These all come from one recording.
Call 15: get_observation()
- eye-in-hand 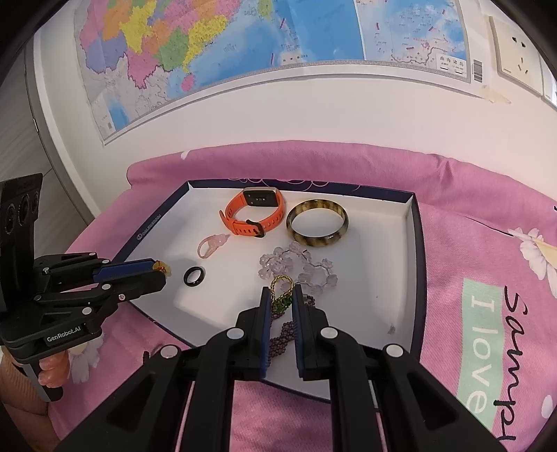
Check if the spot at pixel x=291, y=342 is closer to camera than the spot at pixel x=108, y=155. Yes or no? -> yes
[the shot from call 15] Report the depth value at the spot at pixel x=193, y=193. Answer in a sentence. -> Looking through the camera, the spot at pixel x=193, y=193 is about 296 mm away.
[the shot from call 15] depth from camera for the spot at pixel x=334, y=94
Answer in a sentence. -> The spot at pixel x=334, y=94 appears at a camera distance of 215 mm.
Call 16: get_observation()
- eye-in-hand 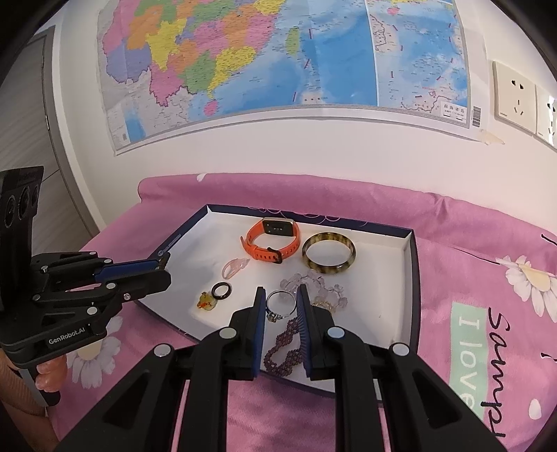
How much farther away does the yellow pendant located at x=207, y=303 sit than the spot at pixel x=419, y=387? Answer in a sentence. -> The front-to-back separation from the spot at pixel x=419, y=387 back to the yellow pendant located at x=207, y=303 is 152 mm.
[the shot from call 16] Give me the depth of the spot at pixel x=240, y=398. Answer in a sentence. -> The depth of the spot at pixel x=240, y=398 is 134 mm.
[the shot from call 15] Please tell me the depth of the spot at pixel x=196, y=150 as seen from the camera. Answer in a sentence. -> Along the camera's viewing axis, the spot at pixel x=196, y=150 is 360 mm out.
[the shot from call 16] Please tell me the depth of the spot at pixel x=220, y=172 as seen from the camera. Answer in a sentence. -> The scene depth at the spot at pixel x=220, y=172 is 405 mm.
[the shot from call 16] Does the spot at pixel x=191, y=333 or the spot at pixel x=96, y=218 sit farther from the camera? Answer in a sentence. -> Seen from the camera, of the spot at pixel x=191, y=333 and the spot at pixel x=96, y=218 the further one is the spot at pixel x=96, y=218.
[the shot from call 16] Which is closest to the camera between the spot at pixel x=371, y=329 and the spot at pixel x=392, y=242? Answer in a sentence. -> Measured from the camera, the closer of the spot at pixel x=371, y=329 and the spot at pixel x=392, y=242 is the spot at pixel x=371, y=329.
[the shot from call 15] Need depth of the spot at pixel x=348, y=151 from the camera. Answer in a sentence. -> From where the picture was taken, the spot at pixel x=348, y=151 is about 249 mm away.
